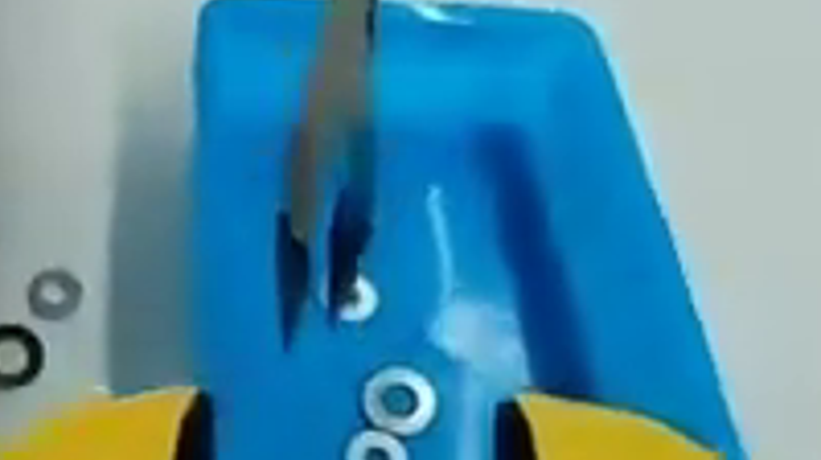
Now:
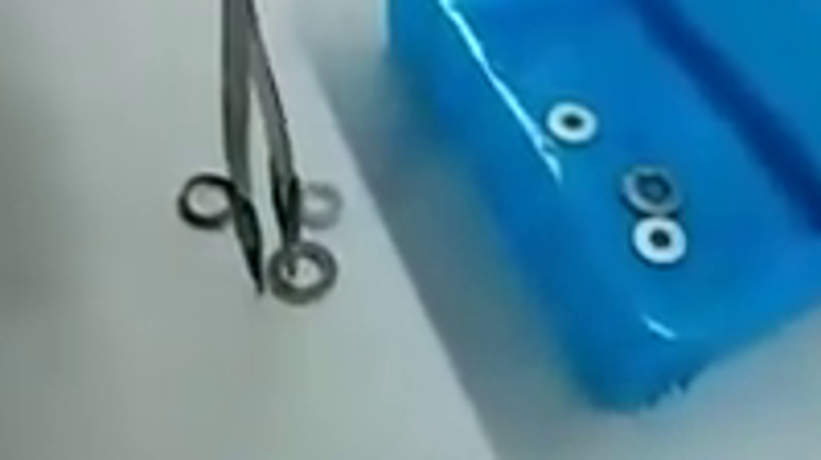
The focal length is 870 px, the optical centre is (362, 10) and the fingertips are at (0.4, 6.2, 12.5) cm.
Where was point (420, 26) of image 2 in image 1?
[216, 150]
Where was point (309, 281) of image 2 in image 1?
[14, 368]
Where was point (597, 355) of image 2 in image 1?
out of view
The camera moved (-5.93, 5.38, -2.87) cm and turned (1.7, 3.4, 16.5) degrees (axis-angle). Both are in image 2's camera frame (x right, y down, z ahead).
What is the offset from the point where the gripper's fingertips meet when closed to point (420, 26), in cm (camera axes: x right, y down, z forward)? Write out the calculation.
In image 1: (216, 150)
Lens distortion: small
With the camera's turn undone = (216, 150) rotated by (-1.7, -3.4, -16.5) degrees = (213, 222)
Disparity in x = 213 - 420 = -207 px
Pixels from centre = 213 - 362 = -149 px
Depth = (focal length * move right - pixels from centre * move ahead) / disparity = (870 * (-5.93) - (-149) * (-2.87)) / (-207) = (-5159.1 - 427.63) / (-207) = -5586.73 / (-207) = 27.0 cm
Right of the camera = (x - centre x) * depth / focal length = (420 - 362) * 27.0 / 870 = 1.8 cm
Down from the camera = (y - centre y) * depth / focal length = (26 - 10) * 27.0 / 870 = 0.5 cm
From the fingertips = (right, down, depth) - fingertips = (1.8, 0.5, 27.0) - (0.4, 6.2, 12.5) = (1.4, -5.7, 14.5) cm
Would the fingertips close on that exact spot? no
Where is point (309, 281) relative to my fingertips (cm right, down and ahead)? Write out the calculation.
In image 1: (14, 368)
Lens distortion: too large to triangulate
Estimated depth: about 22.9 cm
Right of the camera: about -1.4 cm
Down from the camera: about 7.4 cm
From the fingertips = (right, down, depth) - fingertips = (-1.4, 7.4, 22.9) - (0.4, 6.2, 12.5) = (-1.8, 1.2, 10.4) cm
Would the fingertips close on that exact spot? no
